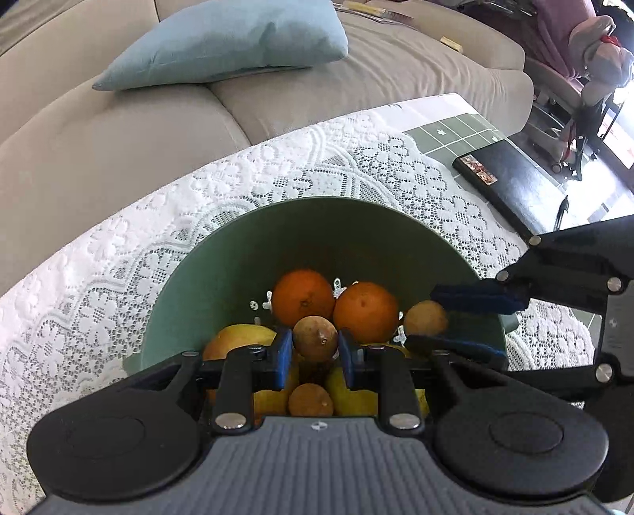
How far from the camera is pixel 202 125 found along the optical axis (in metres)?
0.377

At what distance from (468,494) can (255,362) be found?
0.091 m

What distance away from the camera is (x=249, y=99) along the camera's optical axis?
414mm

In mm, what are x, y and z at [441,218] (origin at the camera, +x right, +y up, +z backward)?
(129, 49, -288)

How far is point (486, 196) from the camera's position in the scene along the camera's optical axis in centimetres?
30.7

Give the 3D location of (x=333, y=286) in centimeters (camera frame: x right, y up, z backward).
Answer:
(1.2, -1.7, -23.1)

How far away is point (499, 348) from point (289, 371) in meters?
0.120

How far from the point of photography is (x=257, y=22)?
349 millimetres

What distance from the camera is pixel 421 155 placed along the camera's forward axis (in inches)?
13.39

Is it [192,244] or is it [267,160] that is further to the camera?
[267,160]

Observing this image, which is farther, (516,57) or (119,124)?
(516,57)

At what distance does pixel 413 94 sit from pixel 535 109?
1.405m

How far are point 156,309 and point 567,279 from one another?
0.204 meters

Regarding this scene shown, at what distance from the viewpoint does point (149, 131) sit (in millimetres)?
354

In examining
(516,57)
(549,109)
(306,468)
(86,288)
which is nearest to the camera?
(306,468)

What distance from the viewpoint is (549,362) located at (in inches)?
8.23

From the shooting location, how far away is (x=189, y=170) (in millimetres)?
328

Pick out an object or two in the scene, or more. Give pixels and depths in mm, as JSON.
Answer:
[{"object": "light blue cushion", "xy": [225, 38], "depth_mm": 350}, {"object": "beige sofa", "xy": [99, 131], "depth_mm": 348}, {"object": "black box", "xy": [503, 178], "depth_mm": 313}, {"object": "green bowl", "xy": [222, 253], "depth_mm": 176}, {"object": "small brown fruit", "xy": [314, 338], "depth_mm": 157}]
